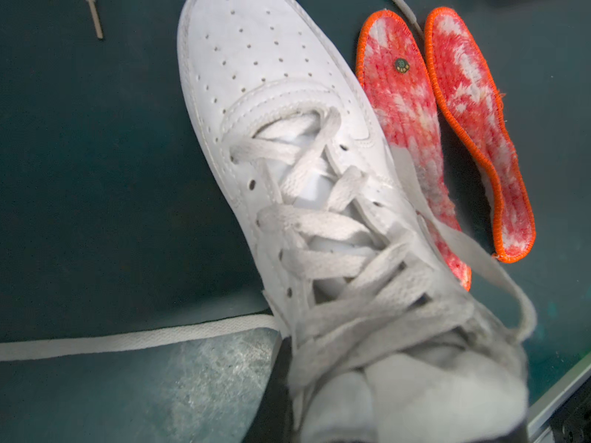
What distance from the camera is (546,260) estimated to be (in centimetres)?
25.6

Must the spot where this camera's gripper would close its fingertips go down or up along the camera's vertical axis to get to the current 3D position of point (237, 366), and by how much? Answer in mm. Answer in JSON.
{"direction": "down", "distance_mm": 36}

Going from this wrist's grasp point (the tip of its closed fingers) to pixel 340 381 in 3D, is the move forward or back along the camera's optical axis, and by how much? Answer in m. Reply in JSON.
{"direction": "back", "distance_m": 0.022}

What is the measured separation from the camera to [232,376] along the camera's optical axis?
6.19 inches

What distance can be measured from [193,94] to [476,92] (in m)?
0.239

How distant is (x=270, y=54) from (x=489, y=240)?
9.64 inches

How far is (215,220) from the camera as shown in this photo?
0.156 metres

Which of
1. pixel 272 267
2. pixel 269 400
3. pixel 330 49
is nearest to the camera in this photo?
pixel 269 400

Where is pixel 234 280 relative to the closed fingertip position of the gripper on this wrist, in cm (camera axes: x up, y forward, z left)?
(1.4, 6.3, 4.2)

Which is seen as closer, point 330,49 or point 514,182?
point 330,49

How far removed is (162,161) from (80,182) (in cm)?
4.1

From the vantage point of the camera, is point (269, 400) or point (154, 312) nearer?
point (269, 400)

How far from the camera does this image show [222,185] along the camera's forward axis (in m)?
0.132

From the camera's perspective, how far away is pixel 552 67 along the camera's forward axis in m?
0.270

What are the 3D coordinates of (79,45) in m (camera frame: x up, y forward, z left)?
(0.090, 0.137, 0.116)

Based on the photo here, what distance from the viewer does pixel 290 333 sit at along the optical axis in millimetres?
94

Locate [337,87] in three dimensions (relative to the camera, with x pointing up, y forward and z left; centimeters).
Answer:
(6.4, 12.4, -2.2)

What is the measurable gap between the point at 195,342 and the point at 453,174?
238 mm

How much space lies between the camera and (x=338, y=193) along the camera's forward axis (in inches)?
3.96

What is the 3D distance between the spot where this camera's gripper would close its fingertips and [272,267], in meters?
0.034

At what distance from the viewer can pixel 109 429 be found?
0.138 metres

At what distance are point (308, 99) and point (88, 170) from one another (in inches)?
4.82

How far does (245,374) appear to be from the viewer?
0.523 feet

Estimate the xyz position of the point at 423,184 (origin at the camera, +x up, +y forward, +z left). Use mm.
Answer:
(27, 191, -101)

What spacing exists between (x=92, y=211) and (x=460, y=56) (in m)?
0.300

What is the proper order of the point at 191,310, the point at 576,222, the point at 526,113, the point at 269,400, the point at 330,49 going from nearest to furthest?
the point at 269,400 < the point at 330,49 < the point at 191,310 < the point at 526,113 < the point at 576,222
